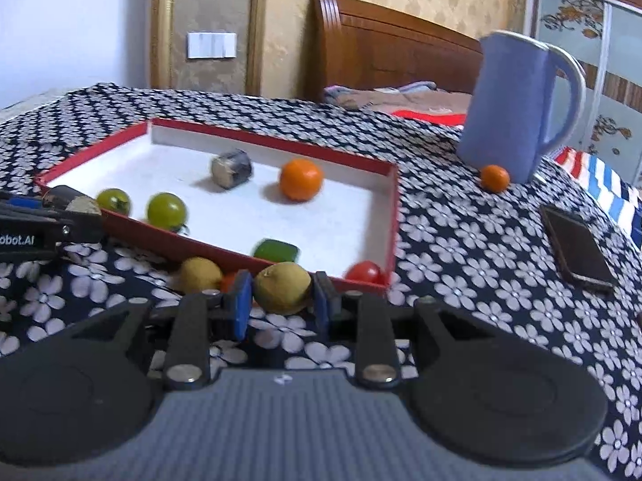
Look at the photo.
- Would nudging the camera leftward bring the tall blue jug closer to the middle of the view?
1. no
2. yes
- 1.
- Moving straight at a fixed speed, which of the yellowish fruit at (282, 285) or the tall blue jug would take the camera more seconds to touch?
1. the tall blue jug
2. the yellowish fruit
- 1.
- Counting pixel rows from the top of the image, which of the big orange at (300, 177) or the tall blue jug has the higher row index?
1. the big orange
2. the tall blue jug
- 1.
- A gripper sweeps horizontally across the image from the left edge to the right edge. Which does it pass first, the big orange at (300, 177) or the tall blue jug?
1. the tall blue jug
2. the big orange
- 2.
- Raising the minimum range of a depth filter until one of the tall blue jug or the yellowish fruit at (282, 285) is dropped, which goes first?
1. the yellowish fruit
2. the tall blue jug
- 1.
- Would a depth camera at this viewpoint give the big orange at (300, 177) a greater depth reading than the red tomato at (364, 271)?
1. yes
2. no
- 1.
